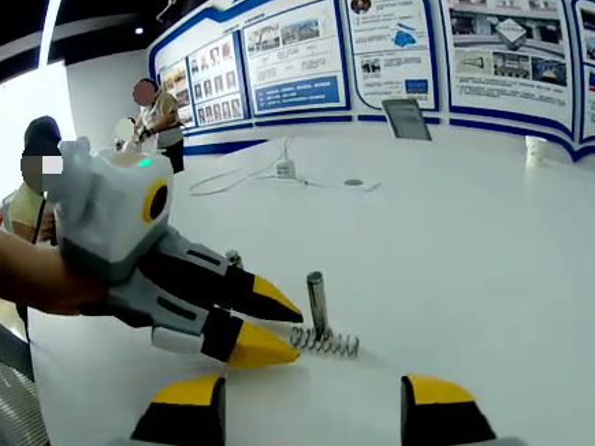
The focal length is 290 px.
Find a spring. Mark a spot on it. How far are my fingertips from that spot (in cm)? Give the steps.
Where the fingertips would meet: pixel (322, 375), depth ≈ 12.5 cm
Spring: pixel (328, 344), depth ≈ 21.2 cm
Forward = object depth - fingertip depth = 21.2 - 12.5 = 8.7 cm
Right of the fingertips ≈ 0.7 cm
Down from the fingertips ≈ 1.5 cm
Straight-line distance = √(forward² + right² + down²) = √(8.7² + 0.7² + 1.5²) = 8.9 cm
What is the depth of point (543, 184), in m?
0.499
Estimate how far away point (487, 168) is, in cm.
61.1
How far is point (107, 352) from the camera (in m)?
0.209
